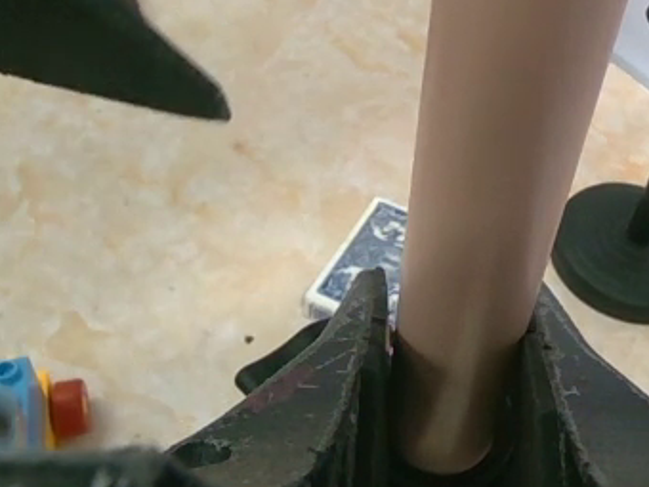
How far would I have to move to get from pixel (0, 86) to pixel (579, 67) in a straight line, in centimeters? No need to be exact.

59 centimeters

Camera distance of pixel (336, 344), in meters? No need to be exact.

0.11 meters

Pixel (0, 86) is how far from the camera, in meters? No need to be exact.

0.61 meters

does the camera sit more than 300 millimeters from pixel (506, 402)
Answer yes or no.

No

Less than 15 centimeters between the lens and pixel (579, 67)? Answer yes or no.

Yes

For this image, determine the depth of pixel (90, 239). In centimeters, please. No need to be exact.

53 centimeters

